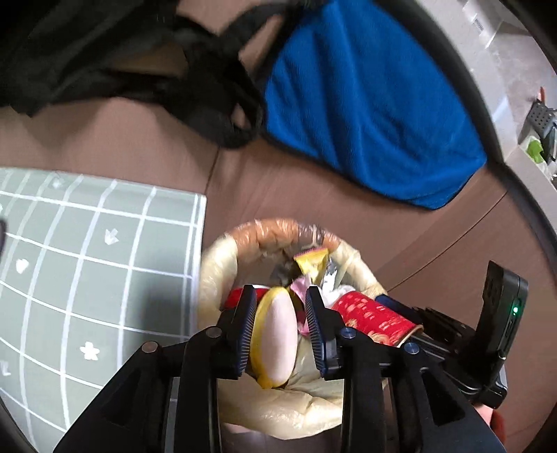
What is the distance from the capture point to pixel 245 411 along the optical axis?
11.3 centimetres

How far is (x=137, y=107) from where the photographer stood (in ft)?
0.441

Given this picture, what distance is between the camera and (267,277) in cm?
25.6

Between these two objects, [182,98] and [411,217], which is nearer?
[182,98]

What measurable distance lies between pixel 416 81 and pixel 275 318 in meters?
0.264

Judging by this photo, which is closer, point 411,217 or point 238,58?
point 238,58

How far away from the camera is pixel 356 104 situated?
0.156m

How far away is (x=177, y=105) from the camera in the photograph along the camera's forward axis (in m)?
0.139

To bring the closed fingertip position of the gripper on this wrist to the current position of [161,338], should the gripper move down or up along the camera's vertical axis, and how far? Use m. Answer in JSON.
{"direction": "down", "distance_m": 0.040}

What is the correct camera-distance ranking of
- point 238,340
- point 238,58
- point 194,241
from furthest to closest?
point 194,241 → point 238,58 → point 238,340

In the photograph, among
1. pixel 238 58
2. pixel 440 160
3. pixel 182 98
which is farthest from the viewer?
pixel 440 160

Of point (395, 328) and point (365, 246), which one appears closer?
point (395, 328)

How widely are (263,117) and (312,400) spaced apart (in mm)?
229

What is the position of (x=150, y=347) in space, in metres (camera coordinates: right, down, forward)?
(-0.050, 0.044, 0.063)

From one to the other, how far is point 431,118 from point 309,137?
5.76 inches

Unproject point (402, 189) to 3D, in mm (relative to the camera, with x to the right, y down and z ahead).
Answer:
(166, -61, 251)

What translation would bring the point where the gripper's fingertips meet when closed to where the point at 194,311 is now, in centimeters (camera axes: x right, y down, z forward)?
(-6.6, 2.5, 2.0)

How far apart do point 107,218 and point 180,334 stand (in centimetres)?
12.7

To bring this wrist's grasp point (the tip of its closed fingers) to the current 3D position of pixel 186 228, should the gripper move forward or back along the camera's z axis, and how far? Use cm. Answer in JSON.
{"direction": "forward", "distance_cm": 5.9}

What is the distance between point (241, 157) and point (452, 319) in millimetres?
287

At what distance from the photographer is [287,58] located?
122 mm

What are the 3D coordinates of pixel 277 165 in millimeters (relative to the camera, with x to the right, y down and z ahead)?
(-2, -72, 216)

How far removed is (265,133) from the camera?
17.1cm

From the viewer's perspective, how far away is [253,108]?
0.143 m

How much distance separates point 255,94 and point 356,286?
25.1cm

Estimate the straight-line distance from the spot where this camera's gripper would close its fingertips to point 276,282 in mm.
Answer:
137

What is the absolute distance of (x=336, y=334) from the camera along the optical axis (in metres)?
0.078
